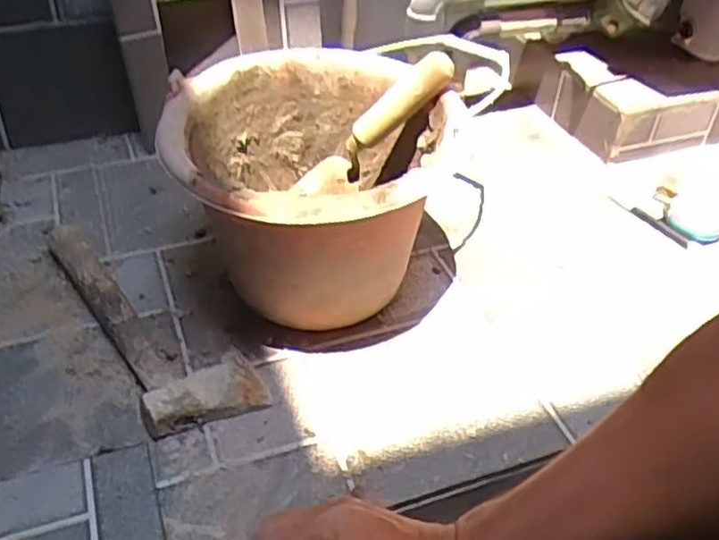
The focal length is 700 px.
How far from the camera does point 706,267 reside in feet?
2.832

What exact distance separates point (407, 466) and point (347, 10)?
0.712 meters

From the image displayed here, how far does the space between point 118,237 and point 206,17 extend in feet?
1.126

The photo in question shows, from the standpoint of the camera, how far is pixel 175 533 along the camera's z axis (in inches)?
21.27

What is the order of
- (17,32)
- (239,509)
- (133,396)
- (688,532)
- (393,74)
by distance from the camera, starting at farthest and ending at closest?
(17,32), (393,74), (133,396), (239,509), (688,532)

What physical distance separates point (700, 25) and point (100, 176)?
0.828m

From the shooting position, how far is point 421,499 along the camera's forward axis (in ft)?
1.906

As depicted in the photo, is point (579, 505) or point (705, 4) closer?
point (579, 505)

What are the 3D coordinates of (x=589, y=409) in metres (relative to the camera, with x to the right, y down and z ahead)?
(0.209, 0.127, 0.646)

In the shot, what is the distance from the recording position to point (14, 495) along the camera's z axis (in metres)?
0.557

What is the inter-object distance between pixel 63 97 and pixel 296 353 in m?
0.526

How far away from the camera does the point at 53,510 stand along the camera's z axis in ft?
1.796

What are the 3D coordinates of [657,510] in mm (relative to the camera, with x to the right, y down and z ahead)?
(157, 126, 375)

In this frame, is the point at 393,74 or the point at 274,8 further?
the point at 274,8

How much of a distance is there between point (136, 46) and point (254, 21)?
0.173 metres

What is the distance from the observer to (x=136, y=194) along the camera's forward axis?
0.884 m

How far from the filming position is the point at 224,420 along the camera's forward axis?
611 millimetres

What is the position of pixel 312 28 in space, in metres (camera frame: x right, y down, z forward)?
(-0.071, -0.360, 1.042)

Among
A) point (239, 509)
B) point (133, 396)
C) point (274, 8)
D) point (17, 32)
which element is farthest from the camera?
point (274, 8)

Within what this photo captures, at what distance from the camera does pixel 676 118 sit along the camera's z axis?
99.5 centimetres

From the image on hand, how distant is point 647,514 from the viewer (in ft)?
1.236

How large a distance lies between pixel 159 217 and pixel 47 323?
0.198 m
